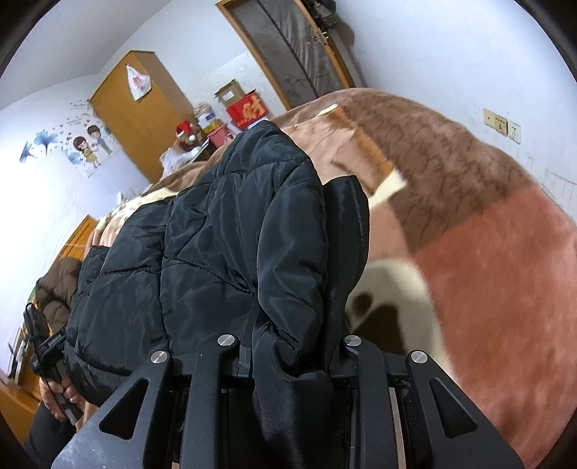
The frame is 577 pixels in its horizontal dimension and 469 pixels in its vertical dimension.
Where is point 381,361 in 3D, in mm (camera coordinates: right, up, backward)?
(34, -42, -66)

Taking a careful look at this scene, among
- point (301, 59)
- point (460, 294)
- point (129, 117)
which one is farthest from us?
point (301, 59)

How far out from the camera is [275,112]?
2.303 m

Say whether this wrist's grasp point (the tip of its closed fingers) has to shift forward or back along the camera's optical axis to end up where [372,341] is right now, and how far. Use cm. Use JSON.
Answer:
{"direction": "forward", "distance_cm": 9.4}

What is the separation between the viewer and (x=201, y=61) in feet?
5.835

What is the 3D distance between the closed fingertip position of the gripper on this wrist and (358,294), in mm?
174

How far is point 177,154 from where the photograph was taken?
1.740m

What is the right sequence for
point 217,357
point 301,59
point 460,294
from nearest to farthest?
point 217,357
point 460,294
point 301,59

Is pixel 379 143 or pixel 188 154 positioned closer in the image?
pixel 379 143

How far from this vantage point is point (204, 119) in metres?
2.086

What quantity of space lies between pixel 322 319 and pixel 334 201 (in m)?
0.058

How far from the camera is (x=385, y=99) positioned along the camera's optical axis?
532 mm

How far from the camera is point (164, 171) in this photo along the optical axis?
5.777 ft

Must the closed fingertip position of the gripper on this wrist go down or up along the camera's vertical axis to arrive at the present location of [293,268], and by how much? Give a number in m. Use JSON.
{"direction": "up", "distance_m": 0.026}

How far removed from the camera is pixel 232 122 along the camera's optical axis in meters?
2.261

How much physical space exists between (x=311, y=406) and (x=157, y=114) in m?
2.526

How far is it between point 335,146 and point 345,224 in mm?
534

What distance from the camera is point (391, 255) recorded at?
0.906 feet

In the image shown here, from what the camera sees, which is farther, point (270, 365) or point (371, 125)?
point (371, 125)

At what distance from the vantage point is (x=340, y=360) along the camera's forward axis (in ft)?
0.242

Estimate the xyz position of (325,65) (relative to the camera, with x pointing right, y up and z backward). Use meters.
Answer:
(0.485, 2.231, -2.103)

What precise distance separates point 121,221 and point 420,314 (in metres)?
0.974

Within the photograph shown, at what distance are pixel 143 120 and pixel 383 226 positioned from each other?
2.516m

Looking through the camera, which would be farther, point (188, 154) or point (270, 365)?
point (188, 154)

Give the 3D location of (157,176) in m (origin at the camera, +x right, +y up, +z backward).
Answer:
(-1.505, 0.766, -2.180)

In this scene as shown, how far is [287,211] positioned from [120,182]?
252.4 centimetres

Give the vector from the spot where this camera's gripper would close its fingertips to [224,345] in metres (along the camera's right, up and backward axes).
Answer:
(-0.026, -0.005, 0.050)
